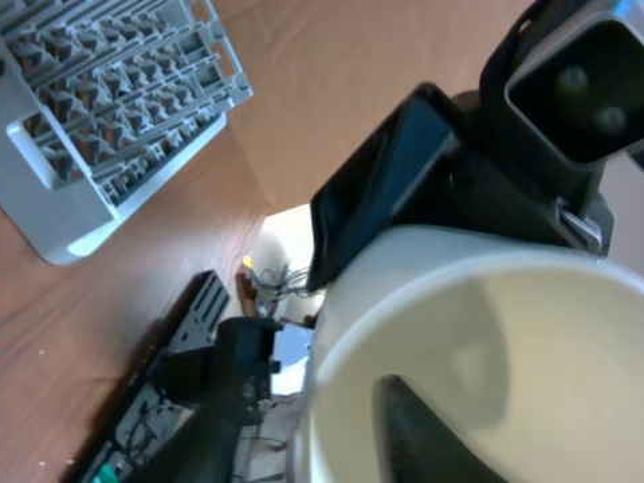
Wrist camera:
(1) What's the camera depth reading for point (238,220)?
Solution: Approx. 0.833 m.
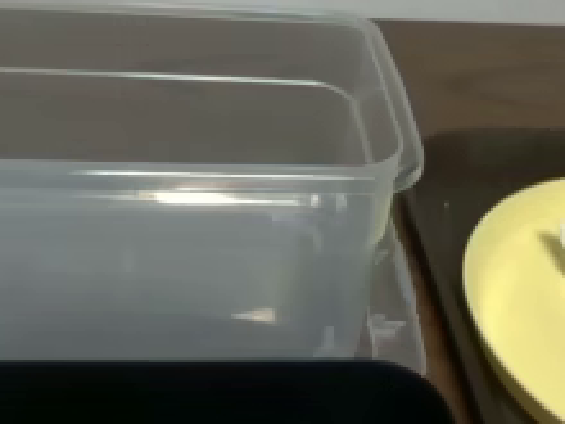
(2) What's the camera depth reading for point (209,307)?
Solution: Approx. 0.284 m.
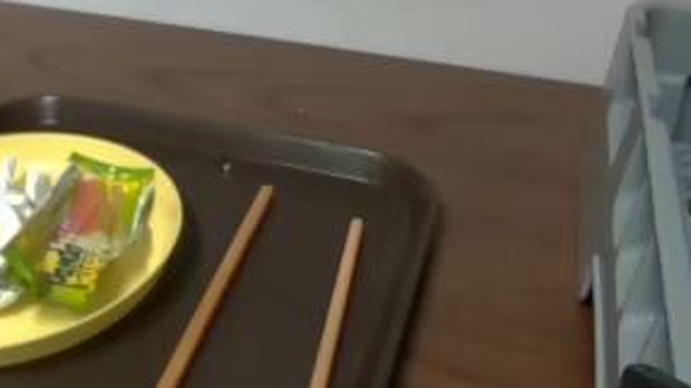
(3) What's the camera depth reading for point (282,75)?
Solution: Approx. 0.593 m.
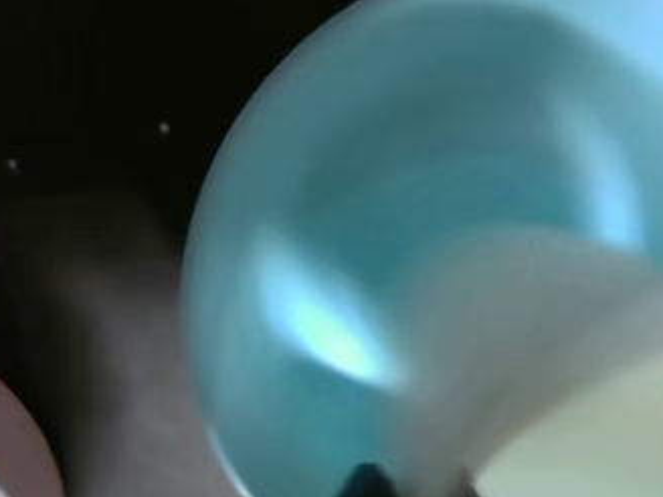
(4) What's the camera depth reading for point (265,122)?
Solution: Approx. 0.133 m.
